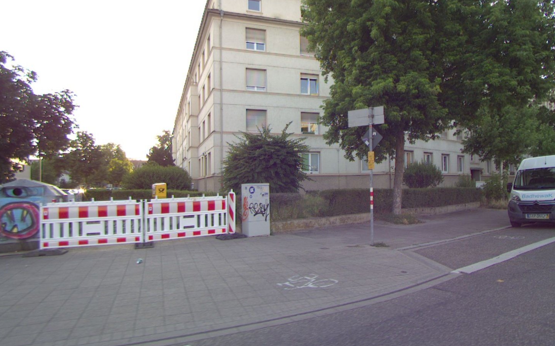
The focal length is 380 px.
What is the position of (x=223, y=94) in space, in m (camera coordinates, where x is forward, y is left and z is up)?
(27.76, 3.92, 5.57)

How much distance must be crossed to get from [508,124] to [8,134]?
25.7 metres

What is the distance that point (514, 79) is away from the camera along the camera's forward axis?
35.1ft

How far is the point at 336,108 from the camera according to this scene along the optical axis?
41.4 ft

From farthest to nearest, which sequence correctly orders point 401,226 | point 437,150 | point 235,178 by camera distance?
point 437,150
point 235,178
point 401,226

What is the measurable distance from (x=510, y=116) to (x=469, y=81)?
43.0ft

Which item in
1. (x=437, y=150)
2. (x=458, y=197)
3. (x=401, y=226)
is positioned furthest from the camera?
(x=437, y=150)

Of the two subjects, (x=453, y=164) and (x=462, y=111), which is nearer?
(x=462, y=111)

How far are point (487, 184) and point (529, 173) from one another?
27.0 ft

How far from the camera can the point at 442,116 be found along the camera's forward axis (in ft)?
43.5

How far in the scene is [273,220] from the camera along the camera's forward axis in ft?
37.8

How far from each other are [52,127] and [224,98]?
1197 cm

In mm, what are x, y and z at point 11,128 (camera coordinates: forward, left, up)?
(16912, 11657, 1892)

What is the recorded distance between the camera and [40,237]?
857 cm

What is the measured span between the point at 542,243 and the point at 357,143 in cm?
690

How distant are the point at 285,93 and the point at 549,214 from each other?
20.5 m

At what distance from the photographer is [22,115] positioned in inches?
676

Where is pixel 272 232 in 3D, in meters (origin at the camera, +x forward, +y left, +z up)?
(10.89, 0.12, -1.66)

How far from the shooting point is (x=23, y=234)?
852 cm

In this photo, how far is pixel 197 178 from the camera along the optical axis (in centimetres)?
3692

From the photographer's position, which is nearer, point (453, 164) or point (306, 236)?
point (306, 236)

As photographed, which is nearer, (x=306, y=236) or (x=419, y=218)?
(x=306, y=236)

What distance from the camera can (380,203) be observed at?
49.9 feet
